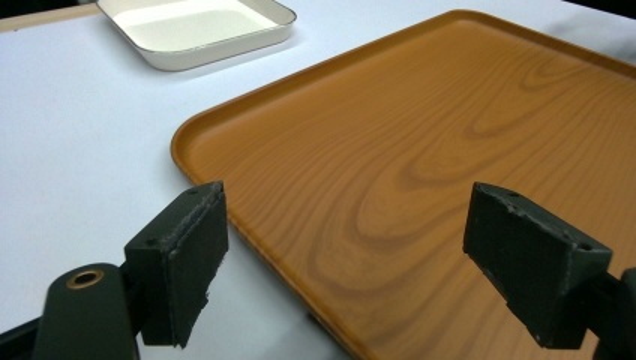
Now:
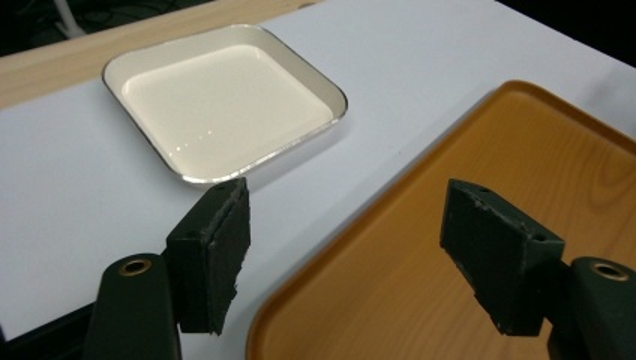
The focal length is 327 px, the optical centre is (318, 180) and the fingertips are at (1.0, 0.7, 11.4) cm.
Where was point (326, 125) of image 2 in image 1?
[272, 27]
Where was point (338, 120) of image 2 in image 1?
[284, 26]
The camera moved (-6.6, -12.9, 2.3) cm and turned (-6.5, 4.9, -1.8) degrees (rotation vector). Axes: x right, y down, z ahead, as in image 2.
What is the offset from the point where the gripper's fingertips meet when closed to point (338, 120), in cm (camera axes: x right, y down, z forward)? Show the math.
In image 1: (284, 26)
Lens distortion: small
Without the rotation = (284, 26) rotated by (6.5, -4.9, 1.8) degrees = (258, -26)
Shift in y = -26 − 120 = -146 px
Pixels from centre = -26 − 180 = -206 px
Depth = (focal length × move down − pixels from centre × move ahead) ÷ shift = (327 × (-12.9) − (-206) × 2.3) ÷ (-146) = (-4218.3 − (-473.8)) ÷ (-146) = -3744.5 ÷ (-146) = 25.6 cm
Right of the camera = (x − centre x) × depth ÷ focal length = (338 − 318) × 25.6 ÷ 327 = 1.6 cm
Down from the camera = (y − centre y) × depth ÷ focal length = (120 − 180) × 25.6 ÷ 327 = -4.7 cm
From the fingertips = (right, down, depth) − fingertips = (1.6, -4.7, 25.6) − (1.0, 0.7, 11.4) = (0.6, -5.4, 14.2) cm
Would the fingertips close on that exact spot? no
